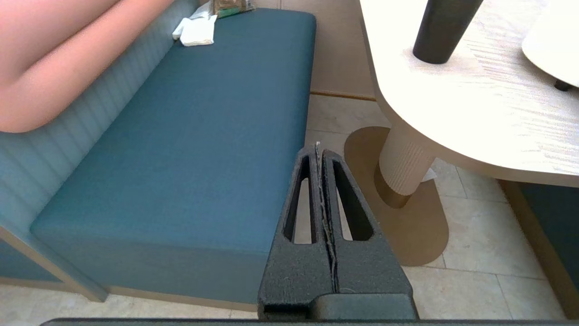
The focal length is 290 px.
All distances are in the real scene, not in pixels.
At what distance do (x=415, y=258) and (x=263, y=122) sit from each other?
706 mm

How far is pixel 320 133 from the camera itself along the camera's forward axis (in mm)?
1398

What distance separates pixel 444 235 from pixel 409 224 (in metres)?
0.13

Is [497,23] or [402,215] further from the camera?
[402,215]

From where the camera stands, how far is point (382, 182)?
1.14 metres

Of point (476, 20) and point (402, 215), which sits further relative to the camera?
point (402, 215)

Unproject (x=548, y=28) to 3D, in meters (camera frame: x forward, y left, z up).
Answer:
(0.449, -0.400, 0.213)

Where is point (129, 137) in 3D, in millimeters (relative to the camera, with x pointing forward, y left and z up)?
(697, 380, 69)

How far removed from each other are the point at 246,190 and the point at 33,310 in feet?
2.52

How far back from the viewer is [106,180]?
60.1cm

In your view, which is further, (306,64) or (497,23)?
(306,64)

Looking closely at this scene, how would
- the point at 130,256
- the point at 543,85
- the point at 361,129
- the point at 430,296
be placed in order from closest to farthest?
the point at 543,85
the point at 130,256
the point at 430,296
the point at 361,129

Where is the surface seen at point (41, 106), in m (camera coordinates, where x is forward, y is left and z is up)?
(0.479, 0.407, 0.098)

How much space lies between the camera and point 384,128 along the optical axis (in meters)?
1.44

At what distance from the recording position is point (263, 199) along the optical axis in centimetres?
61.6

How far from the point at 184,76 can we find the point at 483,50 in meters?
0.76

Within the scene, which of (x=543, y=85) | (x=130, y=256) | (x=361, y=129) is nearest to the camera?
(x=543, y=85)

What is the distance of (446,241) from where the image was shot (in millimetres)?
1059

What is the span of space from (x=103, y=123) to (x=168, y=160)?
19.9 centimetres

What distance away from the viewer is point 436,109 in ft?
1.32

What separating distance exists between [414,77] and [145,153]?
570mm

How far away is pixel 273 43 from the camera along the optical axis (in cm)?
105.5

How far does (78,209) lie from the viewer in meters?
0.55
